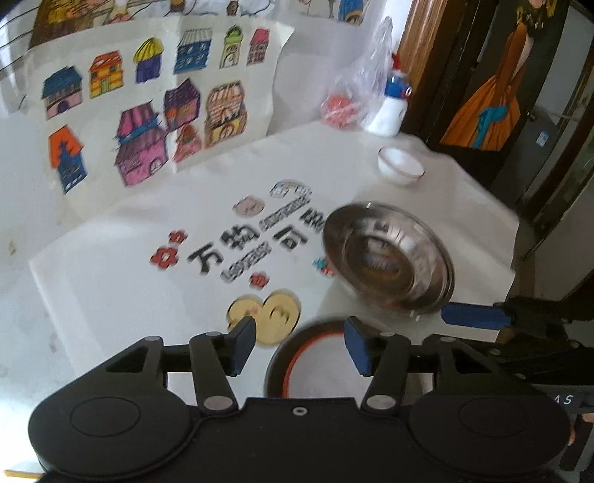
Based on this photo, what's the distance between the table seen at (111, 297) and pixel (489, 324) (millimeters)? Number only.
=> 353
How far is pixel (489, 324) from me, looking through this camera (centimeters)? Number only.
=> 18.4
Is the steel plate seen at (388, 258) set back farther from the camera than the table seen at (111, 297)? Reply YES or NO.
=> YES.
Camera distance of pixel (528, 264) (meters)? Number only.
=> 1.341
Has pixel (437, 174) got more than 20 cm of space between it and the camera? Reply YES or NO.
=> YES.
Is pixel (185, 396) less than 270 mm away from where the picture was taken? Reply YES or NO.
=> YES.
